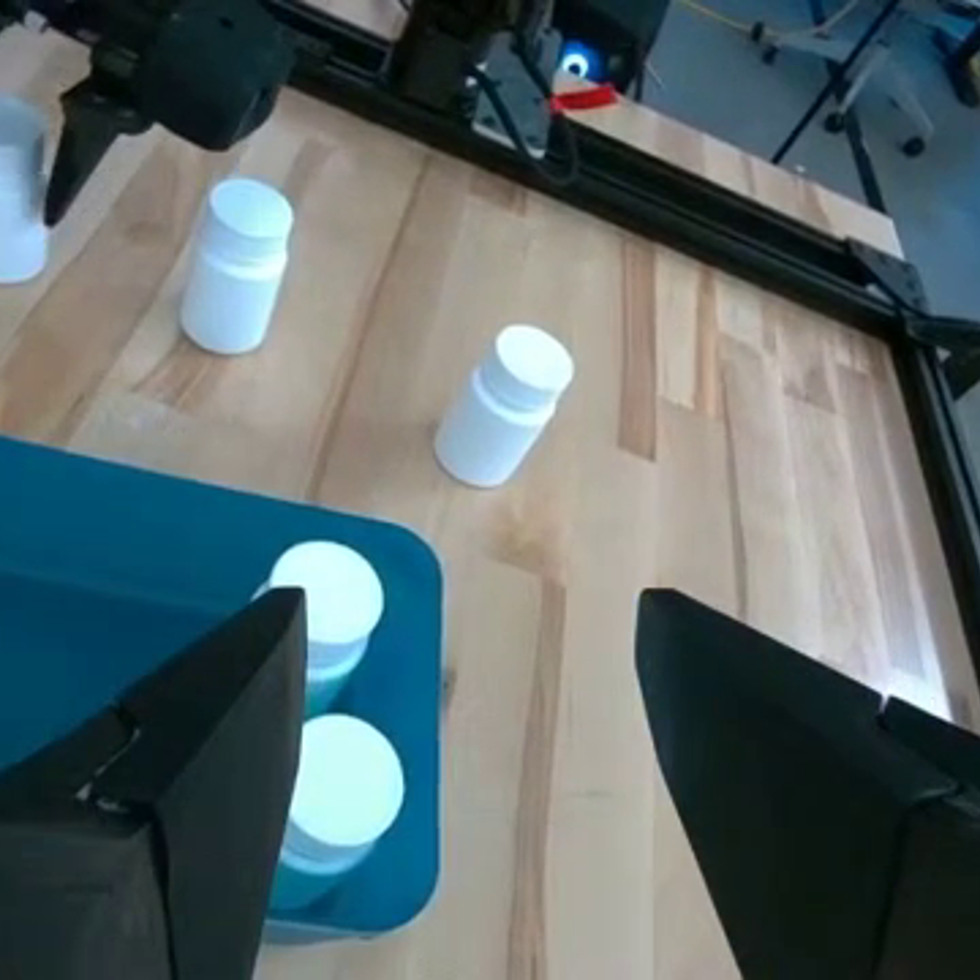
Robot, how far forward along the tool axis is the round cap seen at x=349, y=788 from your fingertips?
98 millimeters
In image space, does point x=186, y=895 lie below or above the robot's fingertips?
Below
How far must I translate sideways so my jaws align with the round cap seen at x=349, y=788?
Left 26 millimeters
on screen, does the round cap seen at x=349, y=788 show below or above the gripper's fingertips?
Below
